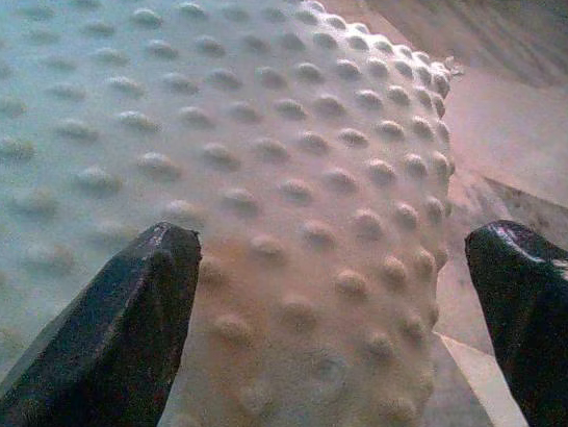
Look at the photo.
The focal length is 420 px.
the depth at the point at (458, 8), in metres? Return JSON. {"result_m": 1.02}
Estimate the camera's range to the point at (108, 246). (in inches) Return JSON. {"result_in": 5}
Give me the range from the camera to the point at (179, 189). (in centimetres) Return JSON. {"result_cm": 13}
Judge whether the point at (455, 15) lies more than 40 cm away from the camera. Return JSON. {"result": true}
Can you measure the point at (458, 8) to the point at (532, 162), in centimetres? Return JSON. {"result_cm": 49}
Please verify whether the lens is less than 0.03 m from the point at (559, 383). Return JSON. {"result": false}
